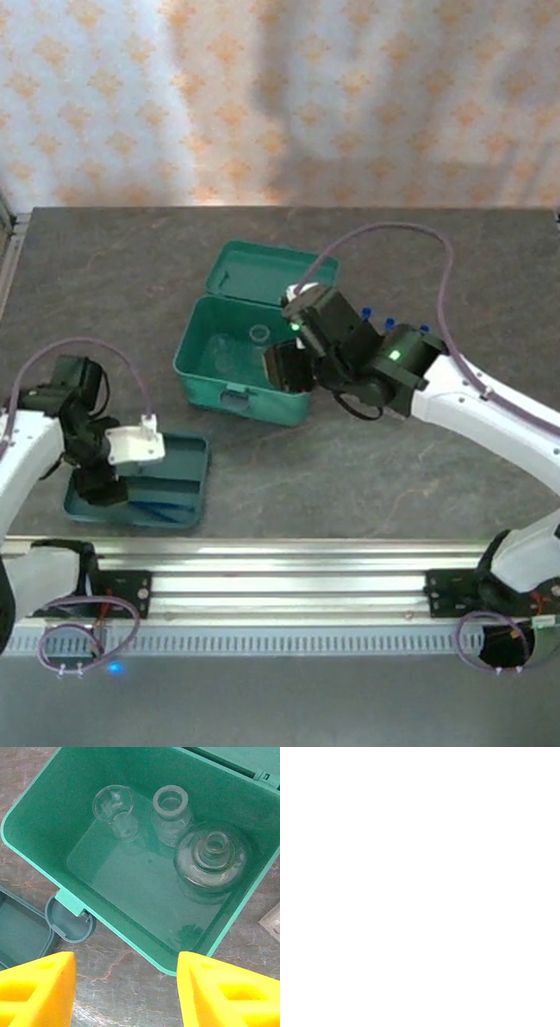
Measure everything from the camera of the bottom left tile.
Q: Is the target, the case @ [32, 811], left or right of where the fingers are?
A: Left
Q: How far ahead of the fingertips is the case @ [32, 811], measured along the gripper's pointing direction? In mm, please.
A: 188 mm
